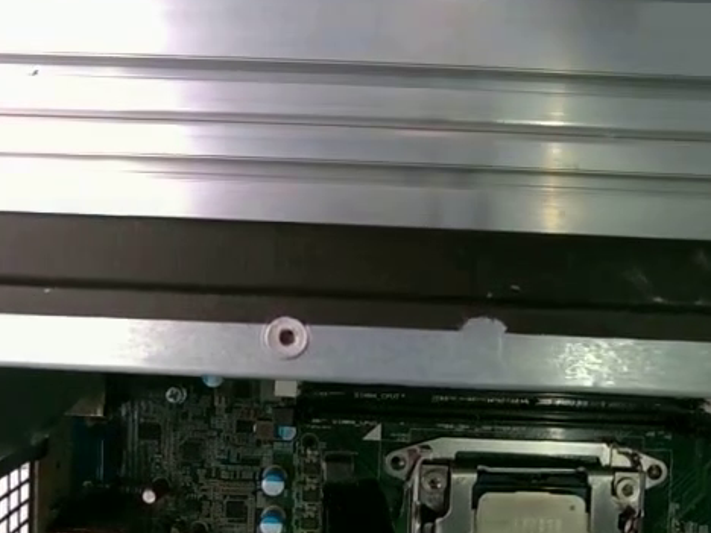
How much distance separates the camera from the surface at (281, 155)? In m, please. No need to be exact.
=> 0.25m.
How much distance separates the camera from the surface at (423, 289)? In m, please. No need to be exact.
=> 0.07m.
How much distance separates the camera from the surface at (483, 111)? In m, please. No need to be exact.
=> 0.25m.
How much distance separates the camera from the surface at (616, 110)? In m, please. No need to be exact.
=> 0.26m.
